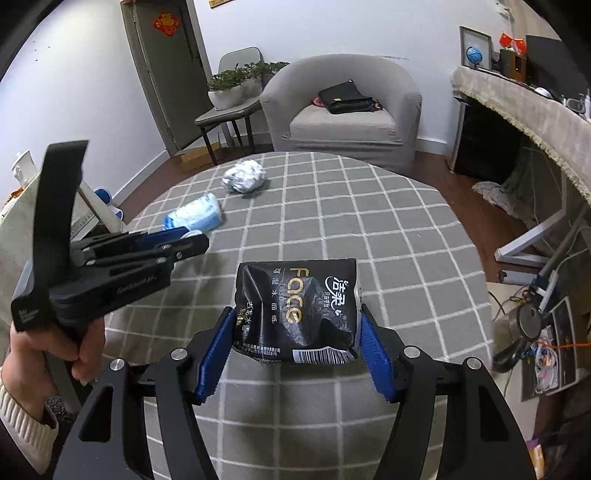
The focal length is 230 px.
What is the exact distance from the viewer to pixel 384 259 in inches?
7.54

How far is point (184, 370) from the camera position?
0.210 feet

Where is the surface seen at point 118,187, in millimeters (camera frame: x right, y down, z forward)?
(-1643, -571, 1585)

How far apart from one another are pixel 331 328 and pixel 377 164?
3.345ft

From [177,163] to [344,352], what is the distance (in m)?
2.326

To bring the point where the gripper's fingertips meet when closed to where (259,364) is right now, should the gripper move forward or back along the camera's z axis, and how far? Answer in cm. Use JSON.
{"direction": "forward", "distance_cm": 1.9}

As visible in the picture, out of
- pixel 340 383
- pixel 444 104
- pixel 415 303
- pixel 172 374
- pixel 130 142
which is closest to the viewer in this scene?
pixel 172 374

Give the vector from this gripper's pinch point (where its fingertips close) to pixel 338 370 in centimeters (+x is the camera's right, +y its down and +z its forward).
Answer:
(2.8, 4.7, 0.8)

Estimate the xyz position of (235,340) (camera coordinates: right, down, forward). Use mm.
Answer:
(-30, 47, 106)

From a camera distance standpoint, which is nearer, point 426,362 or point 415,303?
point 426,362

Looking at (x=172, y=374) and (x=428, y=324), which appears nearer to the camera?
(x=172, y=374)

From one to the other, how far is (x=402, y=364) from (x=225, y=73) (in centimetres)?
150.0

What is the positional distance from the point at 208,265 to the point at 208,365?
6.44 inches

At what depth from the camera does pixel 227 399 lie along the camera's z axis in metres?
0.131

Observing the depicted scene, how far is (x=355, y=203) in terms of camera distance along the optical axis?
9.76 inches

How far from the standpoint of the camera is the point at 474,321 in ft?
0.439

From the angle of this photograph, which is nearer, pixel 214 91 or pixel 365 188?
pixel 365 188

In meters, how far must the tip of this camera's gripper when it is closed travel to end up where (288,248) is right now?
0.097

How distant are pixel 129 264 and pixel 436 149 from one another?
1753 millimetres

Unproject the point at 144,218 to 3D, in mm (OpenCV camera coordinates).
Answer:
(-244, -50, 308)

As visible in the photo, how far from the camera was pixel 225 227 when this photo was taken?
256 mm

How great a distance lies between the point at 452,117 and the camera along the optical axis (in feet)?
3.238

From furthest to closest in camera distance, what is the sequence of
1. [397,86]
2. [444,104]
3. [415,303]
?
[444,104] > [397,86] > [415,303]

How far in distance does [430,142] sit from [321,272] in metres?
1.659

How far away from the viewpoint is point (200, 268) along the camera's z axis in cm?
21.9

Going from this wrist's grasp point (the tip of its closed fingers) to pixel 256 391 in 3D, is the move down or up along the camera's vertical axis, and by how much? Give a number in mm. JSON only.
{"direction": "down", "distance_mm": 63}

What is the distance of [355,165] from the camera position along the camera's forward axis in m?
0.303
